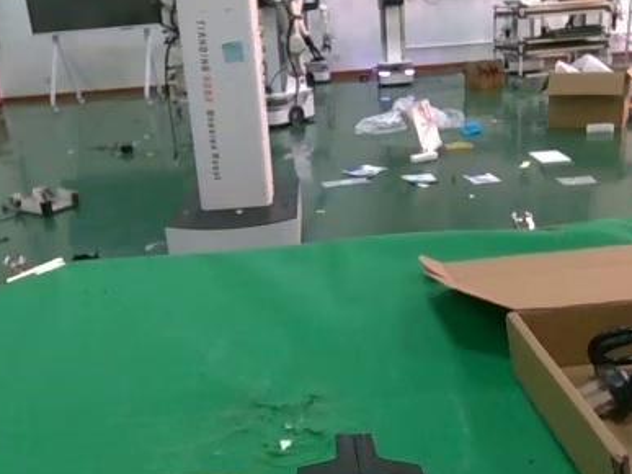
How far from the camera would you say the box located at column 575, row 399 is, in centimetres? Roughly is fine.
40 centimetres
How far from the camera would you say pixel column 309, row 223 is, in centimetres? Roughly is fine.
308 centimetres
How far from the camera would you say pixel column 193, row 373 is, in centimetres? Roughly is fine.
56 centimetres
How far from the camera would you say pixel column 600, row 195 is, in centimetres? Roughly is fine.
313 centimetres
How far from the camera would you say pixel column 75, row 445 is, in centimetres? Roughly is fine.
48 centimetres
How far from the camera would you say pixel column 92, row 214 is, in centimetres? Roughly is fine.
350 centimetres
